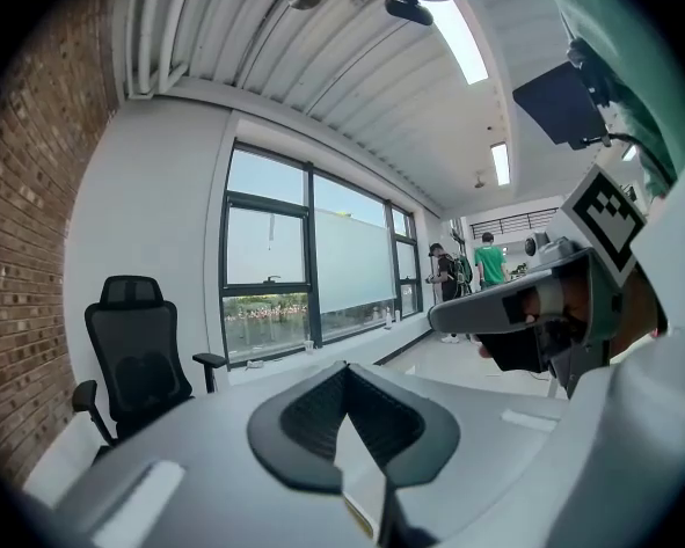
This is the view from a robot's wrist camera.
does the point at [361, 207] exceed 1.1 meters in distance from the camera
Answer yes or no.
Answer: yes
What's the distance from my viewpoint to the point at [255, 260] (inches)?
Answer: Looks like 58.5 inches.
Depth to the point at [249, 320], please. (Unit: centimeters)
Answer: Depth: 141.3 centimeters.
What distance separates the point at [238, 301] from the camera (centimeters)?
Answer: 136.0 centimeters from the camera.
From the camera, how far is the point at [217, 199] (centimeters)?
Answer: Roughly 105.0 centimeters.
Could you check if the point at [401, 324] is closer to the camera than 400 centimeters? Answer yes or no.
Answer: yes
